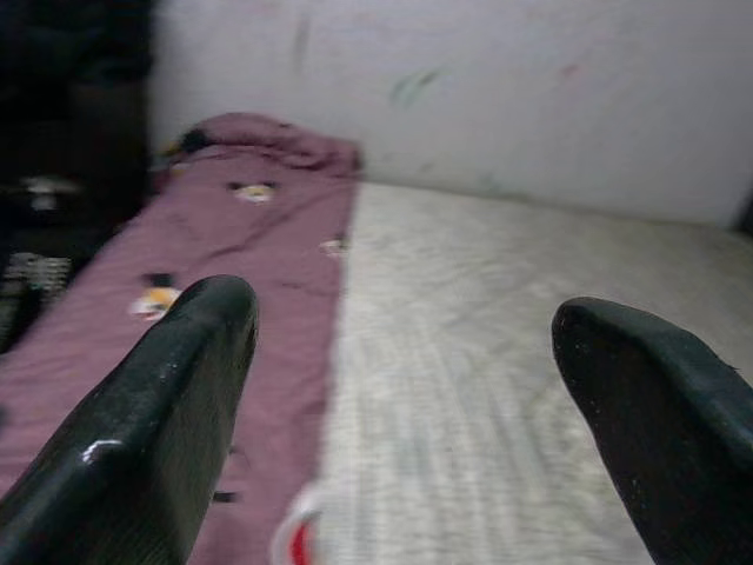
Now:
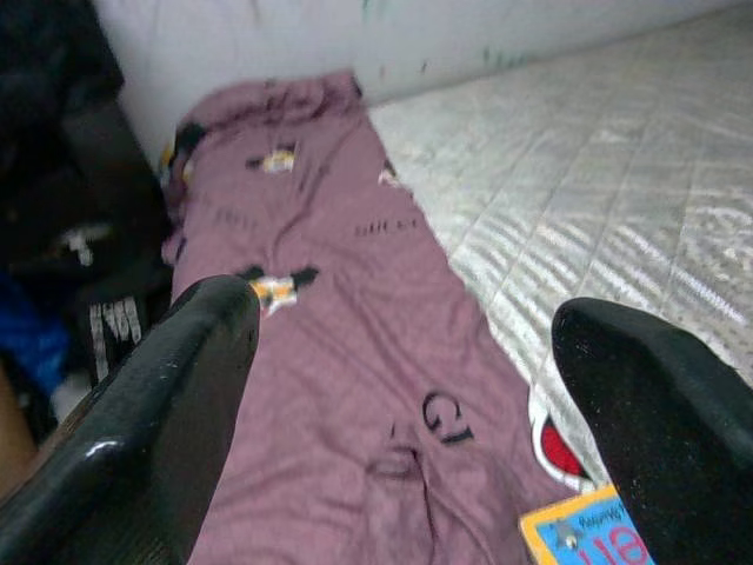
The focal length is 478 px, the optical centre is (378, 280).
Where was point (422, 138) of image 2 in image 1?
[391, 226]
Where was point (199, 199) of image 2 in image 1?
[167, 196]
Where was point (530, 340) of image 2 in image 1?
[350, 439]
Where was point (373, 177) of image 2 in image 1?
[321, 240]
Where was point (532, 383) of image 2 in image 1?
[325, 477]
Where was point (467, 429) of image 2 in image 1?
[236, 492]
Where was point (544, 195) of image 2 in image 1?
[455, 318]
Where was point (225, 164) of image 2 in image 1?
[209, 176]
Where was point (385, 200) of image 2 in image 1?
[315, 265]
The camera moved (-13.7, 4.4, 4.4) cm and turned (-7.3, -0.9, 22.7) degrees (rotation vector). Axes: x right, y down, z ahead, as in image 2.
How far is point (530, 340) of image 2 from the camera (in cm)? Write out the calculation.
Match in image 1: (350, 439)
Lens distortion: small
With the camera's turn undone = (350, 439) rotated by (7.3, 0.9, -22.7) degrees = (408, 372)
Shift in x = 408 - 530 = -122 px
Pixels from centre = 408 - 378 = 30 px
Depth = (focal length * move right - pixels from centre * move ahead) / shift = (478 * (-13.7) - 30 * 4.4) / (-122) = (-6548.6 - 132) / (-122) = -6680.6 / (-122) = 54.8 cm
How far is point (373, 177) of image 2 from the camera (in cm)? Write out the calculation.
Match in image 1: (321, 240)
Lens distortion: small
With the camera's turn undone = (321, 240) rotated by (7.3, 0.9, -22.7) degrees = (304, 204)
Shift in x = 304 - 373 = -69 px
Pixels from centre = 304 - 378 = -74 px
Depth = (focal length * move right - pixels from centre * move ahead) / shift = (478 * (-13.7) - (-74) * 4.4) / (-69) = (-6548.6 - (-325.6)) / (-69) = -6223 / (-69) = 90.2 cm
